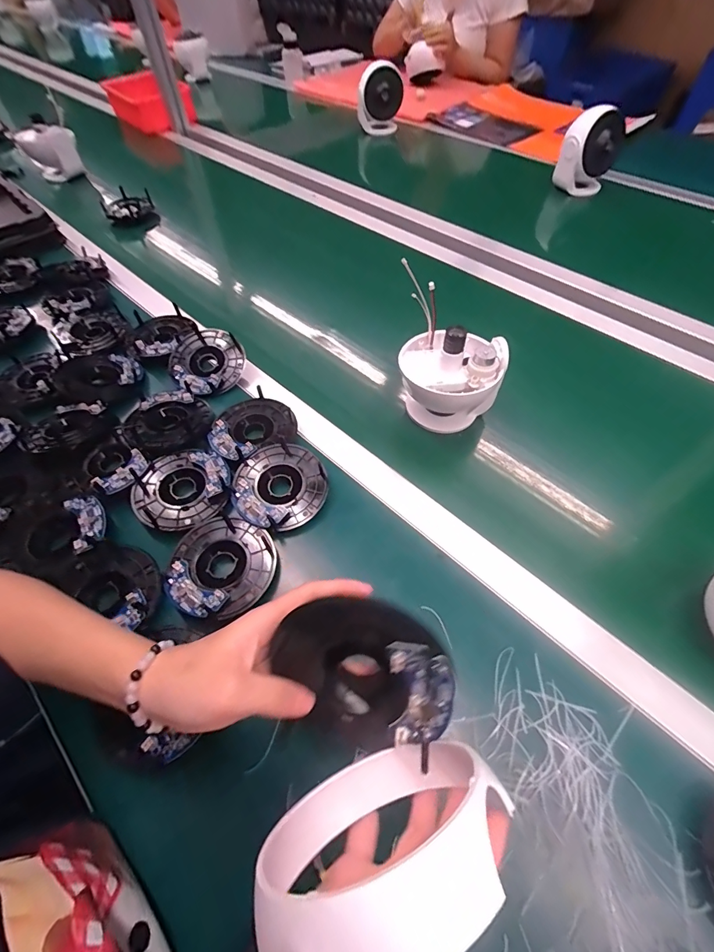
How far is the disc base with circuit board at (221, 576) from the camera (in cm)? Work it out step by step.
Opposite edges: (167, 570), (276, 570)
Physical span ≈ 10.5 cm
Apparent span = 276 - 167 = 109 px
Focal length ≈ 400 px
Distance from the camera = focal length * physical span / apparent span = 400 * 10.5 / 109 = 38.5 cm
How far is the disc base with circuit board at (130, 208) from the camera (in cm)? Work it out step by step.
Opposite edges: (102, 211), (157, 211)
Physical span ≈ 11.5 cm
Apparent span = 157 - 102 = 55 px
Distance from the camera = focal length * physical span / apparent span = 400 * 11.5 / 55 = 83.6 cm
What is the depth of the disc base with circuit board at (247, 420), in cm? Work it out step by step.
Opposite edges: (217, 454), (287, 407)
Physical span ≈ 10.2 cm
Apparent span = sqrt((287 - 217)^2 + (454 - 407)^2) = 84 px
Distance from the camera = focal length * physical span / apparent span = 400 * 10.2 / 84 = 48.6 cm
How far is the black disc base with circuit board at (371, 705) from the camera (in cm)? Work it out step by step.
Opposite edges: (269, 668), (453, 668)
Physical span ≈ 10.0 cm
Apparent span = 453 - 269 = 184 px
Distance from the camera = focal length * physical span / apparent span = 400 * 10.0 / 184 = 21.7 cm
